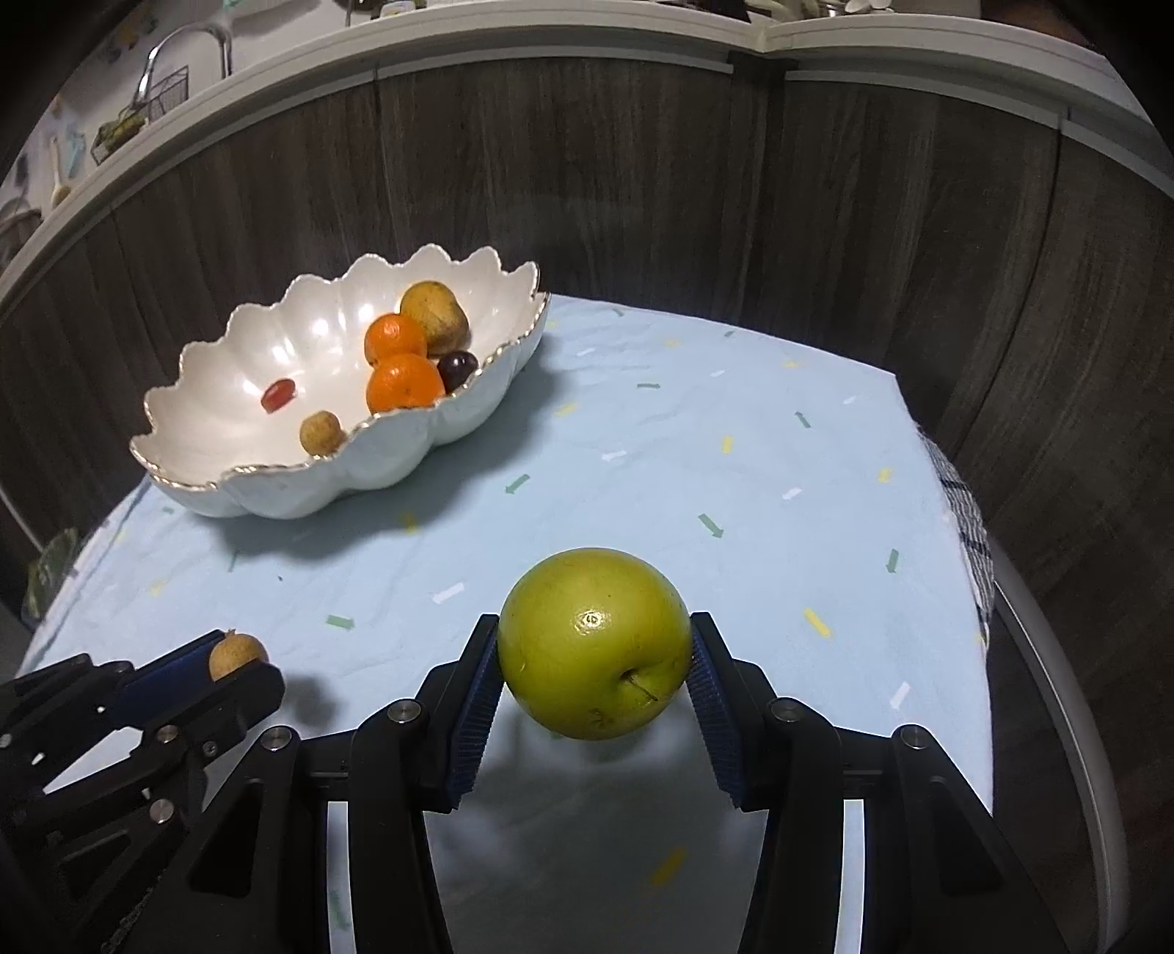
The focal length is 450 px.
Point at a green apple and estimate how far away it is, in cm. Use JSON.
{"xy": [593, 630], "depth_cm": 9.0}
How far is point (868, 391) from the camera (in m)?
0.28
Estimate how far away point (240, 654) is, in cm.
10.5
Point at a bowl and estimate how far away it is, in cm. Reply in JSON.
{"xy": [213, 452], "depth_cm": 22.3}
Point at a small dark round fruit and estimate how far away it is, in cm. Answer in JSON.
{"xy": [454, 365], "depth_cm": 25.5}
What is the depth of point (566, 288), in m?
0.51
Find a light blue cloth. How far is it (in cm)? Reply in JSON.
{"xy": [637, 422], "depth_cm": 25.8}
